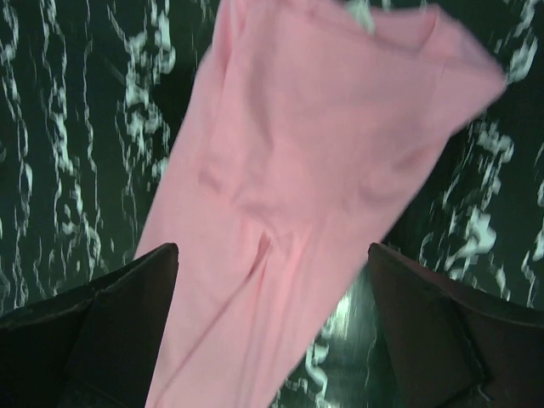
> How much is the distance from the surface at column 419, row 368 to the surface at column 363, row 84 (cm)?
About 25.5 centimeters, straight-line.
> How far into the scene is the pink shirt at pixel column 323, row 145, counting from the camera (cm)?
Close to 31.2 centimeters.
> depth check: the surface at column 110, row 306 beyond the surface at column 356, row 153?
No
